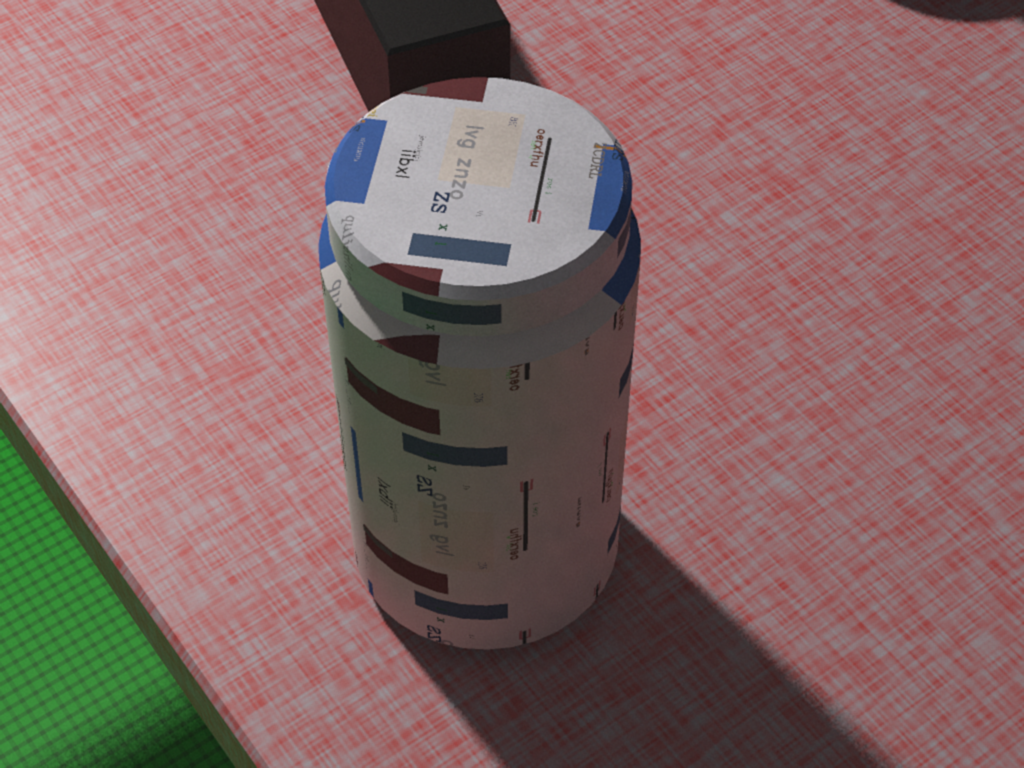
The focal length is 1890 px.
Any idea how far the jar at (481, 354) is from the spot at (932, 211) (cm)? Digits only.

23.6

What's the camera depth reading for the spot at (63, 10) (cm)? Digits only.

62.6

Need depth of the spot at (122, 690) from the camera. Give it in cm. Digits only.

122.1

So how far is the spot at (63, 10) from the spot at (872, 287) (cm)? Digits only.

28.2

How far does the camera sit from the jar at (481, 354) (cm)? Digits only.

38.1

